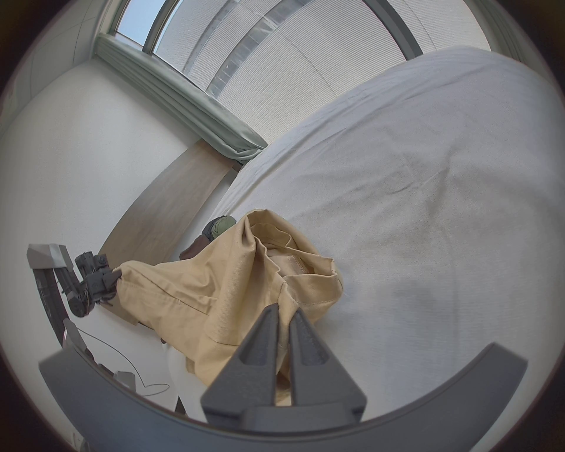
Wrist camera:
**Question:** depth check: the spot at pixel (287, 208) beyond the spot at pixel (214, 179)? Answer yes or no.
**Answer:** no

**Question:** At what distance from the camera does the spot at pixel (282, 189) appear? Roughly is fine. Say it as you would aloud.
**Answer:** forty-one centimetres

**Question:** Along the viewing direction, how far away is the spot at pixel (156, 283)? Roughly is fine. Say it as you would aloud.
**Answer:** seventeen centimetres

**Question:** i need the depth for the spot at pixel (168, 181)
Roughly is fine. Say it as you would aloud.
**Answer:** ninety centimetres

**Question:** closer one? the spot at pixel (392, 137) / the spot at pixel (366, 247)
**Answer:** the spot at pixel (366, 247)

